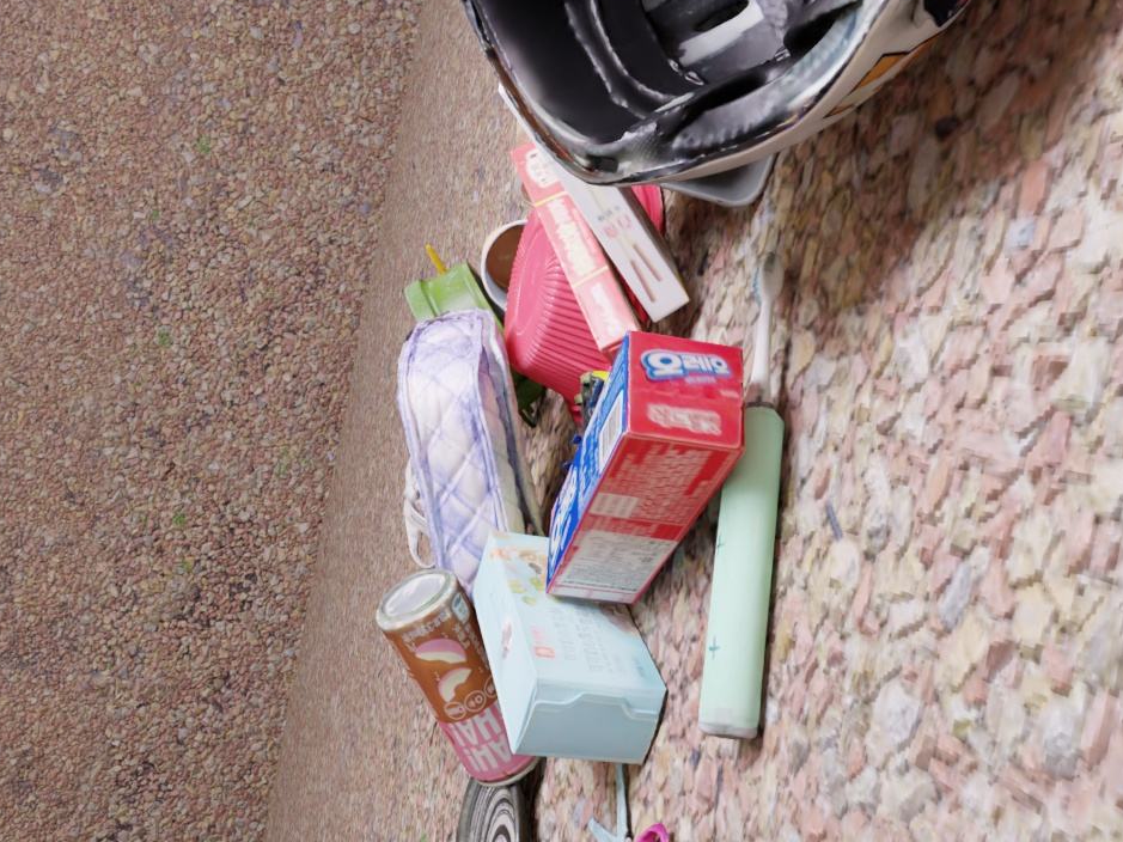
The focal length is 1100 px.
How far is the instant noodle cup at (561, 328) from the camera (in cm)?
77.7
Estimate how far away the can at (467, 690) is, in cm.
72.3
